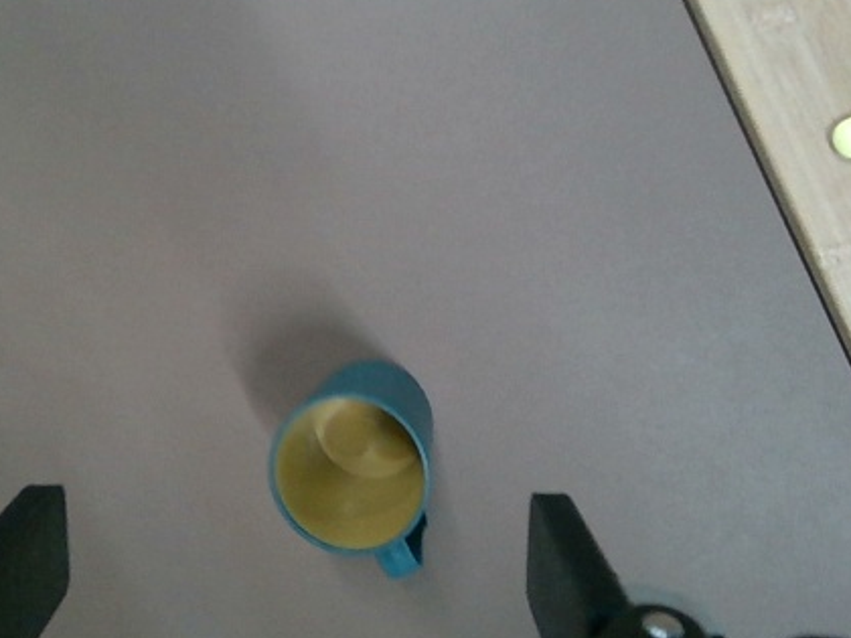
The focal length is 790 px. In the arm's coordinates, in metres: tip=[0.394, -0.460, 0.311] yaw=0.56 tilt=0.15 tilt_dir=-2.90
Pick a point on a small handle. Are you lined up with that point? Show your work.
Small handle: at (404, 553)
Spot straight below the gripper: (406, 317)
Gap right in the picture ~ 0.003 m
Gap up in the picture ~ -0.110 m
Picture right, in the arm's axes = (cos(yaw), sin(yaw)) = (cos(0.56), sin(0.56)) = (0.847, 0.531)
Picture up, in the arm's axes = (-sin(yaw), cos(yaw)) = (-0.531, 0.847)
Move = gap right * picture right + gap up * picture up = 0.003 * (0.847, 0.531) + (-0.110) * (-0.531, 0.847) = (0.061, -0.092) m
Target = tip + move = (0.394, -0.460) + (0.061, -0.092) = (0.455, -0.552) m
Distance to move = sqrt(0.061**2 + (-0.092)**2) = 0.110 m
Lined up (within 0.02 m)? 0.110 >= 0.02, so no
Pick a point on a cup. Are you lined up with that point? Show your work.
Cup: at (353, 450)
Spot straight below the gripper: (406, 317)
Gap right in the picture ~ -0.035 m
Gap up in the picture ~ -0.083 m
Picture right, in the arm's axes = (cos(yaw), sin(yaw)) = (cos(0.56), sin(0.56)) = (0.847, 0.531)
Picture up, in the arm's axes = (-sin(yaw), cos(yaw)) = (-0.531, 0.847)
Move = gap right * picture right + gap up * picture up = -0.035 * (0.847, 0.531) + (-0.083) * (-0.531, 0.847) = (0.014, -0.089) m
Target = tip + move = (0.394, -0.460) + (0.014, -0.089) = (0.408, -0.549) m
Distance to move = sqrt(0.014**2 + (-0.089)**2) = 0.090 m
Lined up (within 0.02 m)? 0.090 >= 0.02, so no
